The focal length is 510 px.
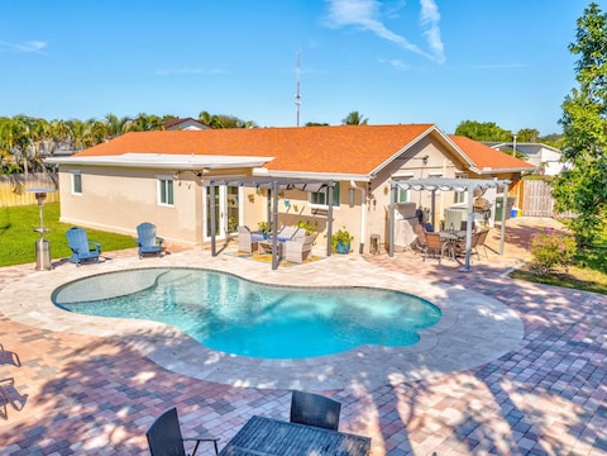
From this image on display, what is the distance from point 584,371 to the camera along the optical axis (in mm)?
8799

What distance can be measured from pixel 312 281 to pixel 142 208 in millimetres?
10007

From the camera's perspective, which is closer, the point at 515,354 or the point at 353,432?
the point at 353,432

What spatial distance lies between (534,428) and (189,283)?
35.0ft

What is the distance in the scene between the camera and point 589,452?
642 cm

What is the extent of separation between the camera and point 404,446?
6447 millimetres

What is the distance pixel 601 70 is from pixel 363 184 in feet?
26.5

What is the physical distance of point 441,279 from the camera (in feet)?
49.2

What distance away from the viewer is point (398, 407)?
24.5 feet

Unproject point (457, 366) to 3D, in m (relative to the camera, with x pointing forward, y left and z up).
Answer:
(8.94, -2.68, -2.42)

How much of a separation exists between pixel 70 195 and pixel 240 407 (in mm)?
20752

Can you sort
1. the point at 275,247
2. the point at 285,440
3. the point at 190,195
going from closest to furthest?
the point at 285,440 < the point at 275,247 < the point at 190,195

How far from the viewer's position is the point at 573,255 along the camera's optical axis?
1736 cm

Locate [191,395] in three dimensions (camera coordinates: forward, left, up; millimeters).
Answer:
(7698, 1692, -2531)

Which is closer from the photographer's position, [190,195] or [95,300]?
[95,300]

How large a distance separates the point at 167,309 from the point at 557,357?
28.7ft

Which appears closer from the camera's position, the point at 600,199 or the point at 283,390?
the point at 283,390

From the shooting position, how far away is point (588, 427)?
701 centimetres

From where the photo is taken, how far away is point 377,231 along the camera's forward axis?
18.9 meters

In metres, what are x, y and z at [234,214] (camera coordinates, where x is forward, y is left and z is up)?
(21.35, 2.89, 0.56)

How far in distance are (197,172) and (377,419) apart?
1354 centimetres

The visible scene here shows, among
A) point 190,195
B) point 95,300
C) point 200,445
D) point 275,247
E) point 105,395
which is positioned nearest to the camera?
point 200,445

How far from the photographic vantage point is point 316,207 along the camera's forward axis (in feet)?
63.7
